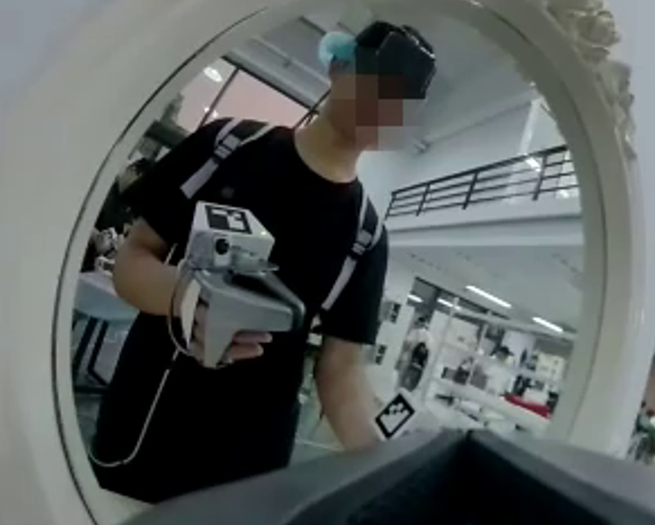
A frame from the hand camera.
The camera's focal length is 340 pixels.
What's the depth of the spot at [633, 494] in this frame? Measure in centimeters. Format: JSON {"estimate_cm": 4.3}
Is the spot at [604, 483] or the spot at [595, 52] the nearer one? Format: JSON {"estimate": "spot at [604, 483]"}
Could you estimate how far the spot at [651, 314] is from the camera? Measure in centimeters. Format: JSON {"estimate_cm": 36.5}
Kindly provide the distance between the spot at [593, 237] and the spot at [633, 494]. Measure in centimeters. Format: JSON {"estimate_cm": 35.8}
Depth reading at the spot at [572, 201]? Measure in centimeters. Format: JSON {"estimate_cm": 250.4}
